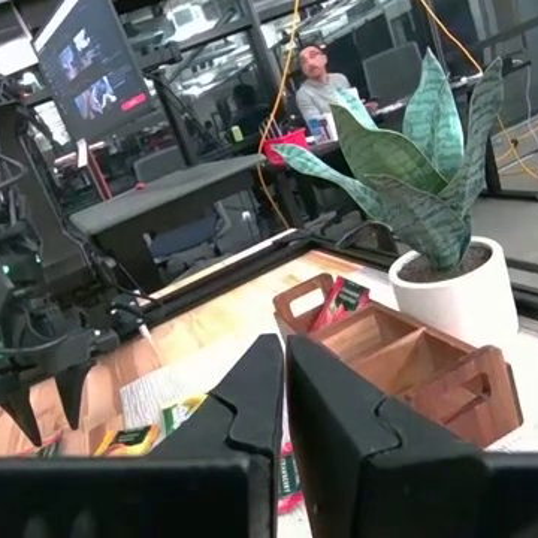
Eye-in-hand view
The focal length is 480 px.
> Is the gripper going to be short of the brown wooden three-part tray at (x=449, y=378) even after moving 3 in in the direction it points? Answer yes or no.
Yes.
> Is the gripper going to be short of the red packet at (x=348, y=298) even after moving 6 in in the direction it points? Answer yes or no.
Yes.
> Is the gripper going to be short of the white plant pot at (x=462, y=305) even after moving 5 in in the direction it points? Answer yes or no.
Yes.
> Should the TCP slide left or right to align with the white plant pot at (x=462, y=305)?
right
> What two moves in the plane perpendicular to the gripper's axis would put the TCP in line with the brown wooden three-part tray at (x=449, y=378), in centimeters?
11.2 right, 10.7 down
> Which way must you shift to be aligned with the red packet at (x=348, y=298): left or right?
right
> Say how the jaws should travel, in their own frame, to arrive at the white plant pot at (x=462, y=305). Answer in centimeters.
15.4 right, 9.7 down, 23.8 forward
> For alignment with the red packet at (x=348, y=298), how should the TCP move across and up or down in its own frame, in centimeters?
9.1 right, 13.6 down
